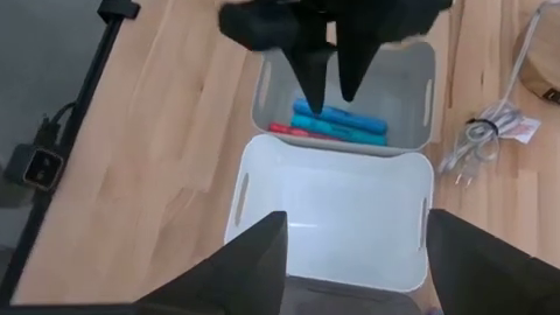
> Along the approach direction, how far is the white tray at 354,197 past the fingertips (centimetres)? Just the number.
31.1
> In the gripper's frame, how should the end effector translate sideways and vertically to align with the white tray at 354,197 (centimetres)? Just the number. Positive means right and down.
2.5, 14.4
